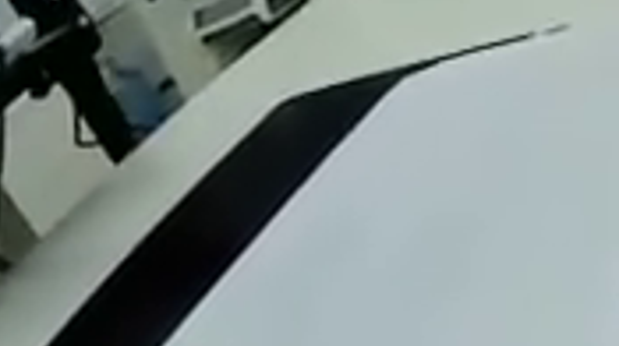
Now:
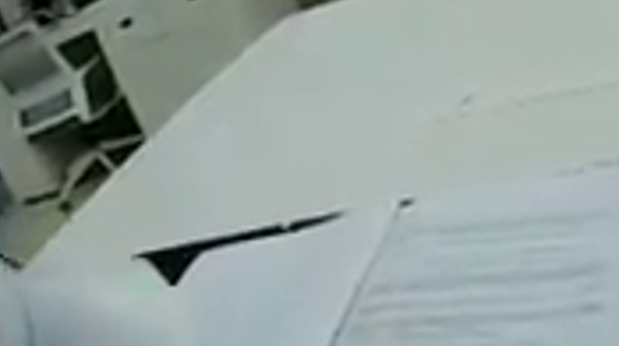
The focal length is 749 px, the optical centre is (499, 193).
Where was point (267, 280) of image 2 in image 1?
[527, 97]
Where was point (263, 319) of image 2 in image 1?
[530, 149]
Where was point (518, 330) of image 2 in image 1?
out of view
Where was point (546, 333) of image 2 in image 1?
out of view
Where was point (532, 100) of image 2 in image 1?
out of view
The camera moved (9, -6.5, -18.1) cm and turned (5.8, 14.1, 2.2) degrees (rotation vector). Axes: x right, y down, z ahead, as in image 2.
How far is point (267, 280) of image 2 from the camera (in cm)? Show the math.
In image 1: (527, 97)
Lens distortion: too large to triangulate
Depth ~ 47.1 cm
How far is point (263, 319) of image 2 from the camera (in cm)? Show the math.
In image 1: (530, 149)
Lens distortion: too large to triangulate
Depth ~ 43.0 cm
